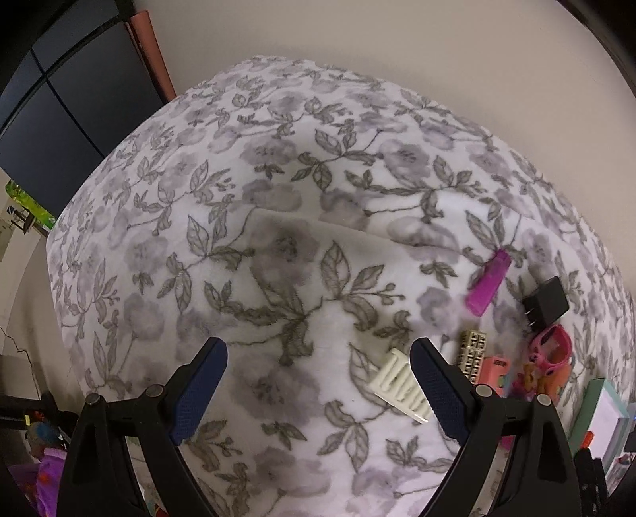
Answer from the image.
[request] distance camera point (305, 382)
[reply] Its depth is about 0.18 m.
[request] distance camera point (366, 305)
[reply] Its depth is about 0.20 m.
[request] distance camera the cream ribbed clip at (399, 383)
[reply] Its depth is about 0.14 m.
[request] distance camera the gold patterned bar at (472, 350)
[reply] Its depth is about 0.17 m.
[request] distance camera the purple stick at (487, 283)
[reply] Its depth is about 0.19 m.
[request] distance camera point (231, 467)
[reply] Its depth is about 0.15 m.
